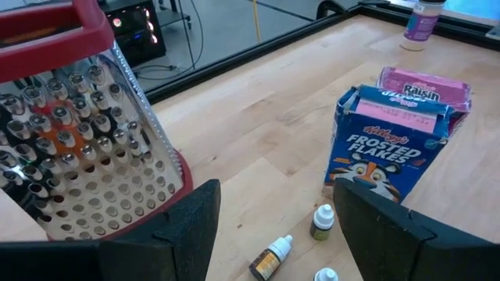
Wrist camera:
Gripper-frame vertical error to the pink carton at (426, 86)?
2.8 centimeters up
What's the straight-line gap from fingertip to the blue carton at (387, 148)?
13.3 centimeters
What's the lateral misalignment of the pink carton at (426, 86) relative to the jaws?
13.9 centimeters right
